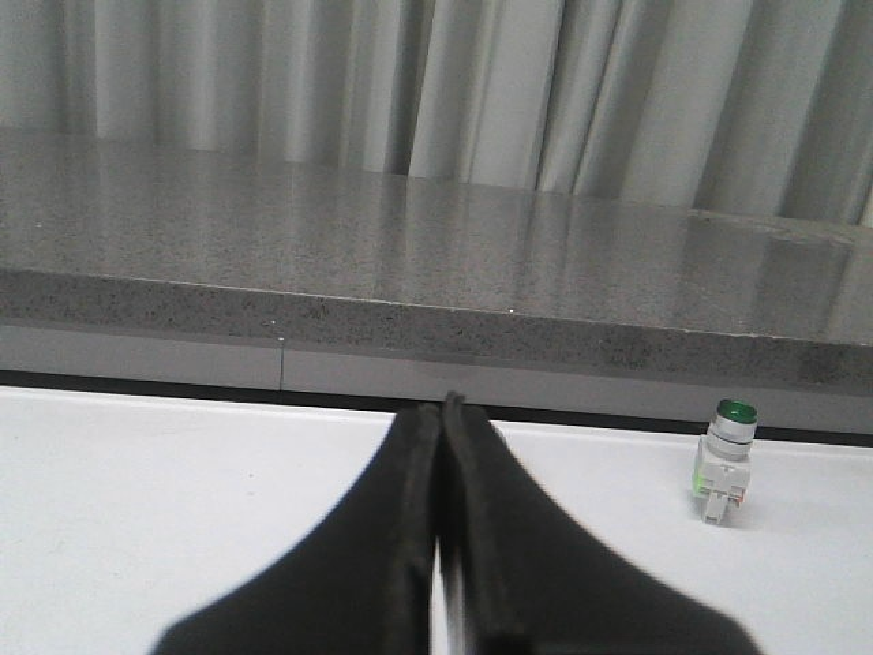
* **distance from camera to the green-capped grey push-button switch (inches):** 17.4
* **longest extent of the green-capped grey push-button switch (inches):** 3.3
